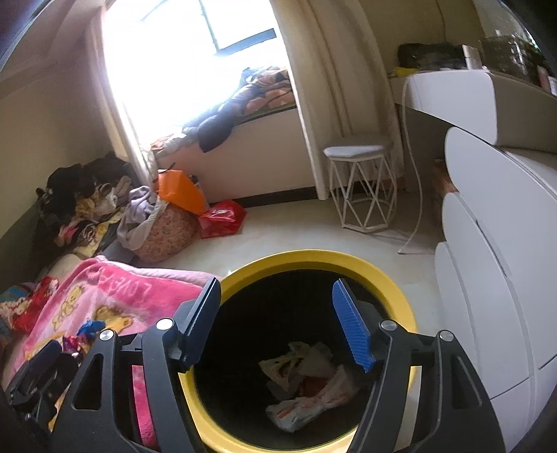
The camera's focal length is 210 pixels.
What's the distance between the orange bag at (177, 189) and the red bag at (225, 217) (feet)? Answer in JSON. -> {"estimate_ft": 1.4}
Hey, how wide's the red bag at (225, 217) (feet)? Answer in JSON. -> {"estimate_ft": 1.2}
Work out how far the orange bag at (177, 189) is from the camera's viewpoint. (Unit: feet) Answer in JSON. -> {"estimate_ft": 4.6}
